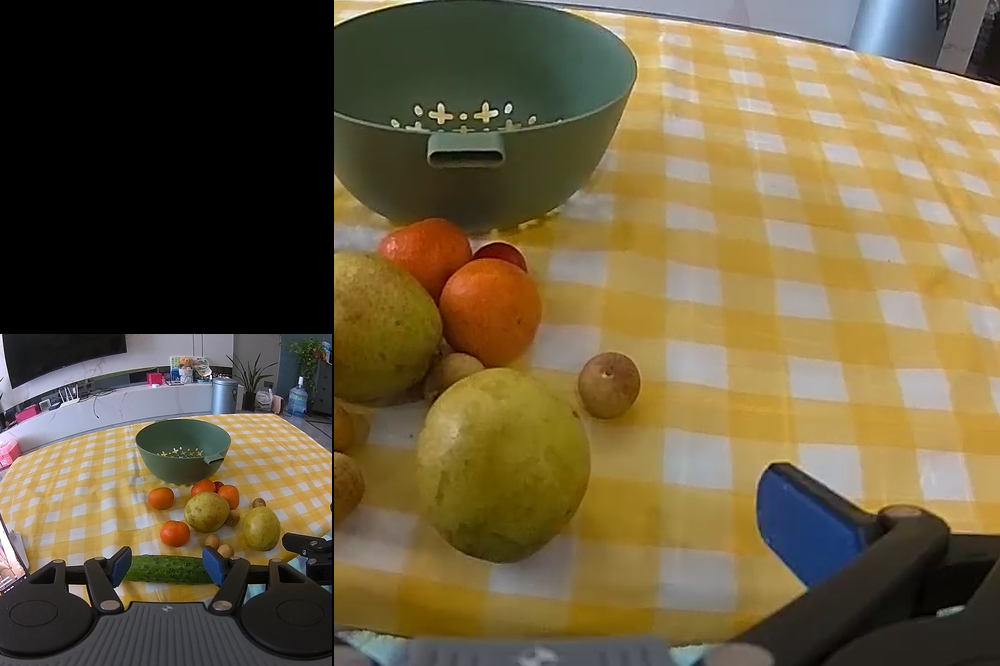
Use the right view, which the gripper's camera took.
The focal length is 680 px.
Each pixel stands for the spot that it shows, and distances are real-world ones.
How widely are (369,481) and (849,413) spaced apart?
221mm

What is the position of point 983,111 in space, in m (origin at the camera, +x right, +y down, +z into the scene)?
(0.337, -0.220, 0.632)

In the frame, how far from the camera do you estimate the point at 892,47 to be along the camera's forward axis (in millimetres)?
1576

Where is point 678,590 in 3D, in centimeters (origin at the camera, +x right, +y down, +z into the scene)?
(0.7, 9.8, 25.0)

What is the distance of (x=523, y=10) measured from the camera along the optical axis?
0.417 m

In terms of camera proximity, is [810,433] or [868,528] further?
[810,433]

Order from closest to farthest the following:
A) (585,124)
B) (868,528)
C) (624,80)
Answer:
(868,528) → (585,124) → (624,80)

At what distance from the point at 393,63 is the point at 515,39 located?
85 mm

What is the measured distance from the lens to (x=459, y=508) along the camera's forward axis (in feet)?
0.696

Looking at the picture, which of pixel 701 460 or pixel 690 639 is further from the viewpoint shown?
pixel 701 460

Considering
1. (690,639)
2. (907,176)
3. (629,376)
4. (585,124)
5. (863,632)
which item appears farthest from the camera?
(907,176)

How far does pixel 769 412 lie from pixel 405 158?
205 millimetres

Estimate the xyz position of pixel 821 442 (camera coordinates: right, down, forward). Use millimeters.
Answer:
(73, 51, 311)

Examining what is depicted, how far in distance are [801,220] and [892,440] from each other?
167 millimetres

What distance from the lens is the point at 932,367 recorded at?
14.11 inches

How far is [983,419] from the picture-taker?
1.115 ft

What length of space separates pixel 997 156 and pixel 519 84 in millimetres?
426

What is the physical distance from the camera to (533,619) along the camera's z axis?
230mm

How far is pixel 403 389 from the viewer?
270 mm

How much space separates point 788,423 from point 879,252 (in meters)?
0.159

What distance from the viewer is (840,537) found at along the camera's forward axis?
106 millimetres

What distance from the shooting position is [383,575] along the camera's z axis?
0.227m
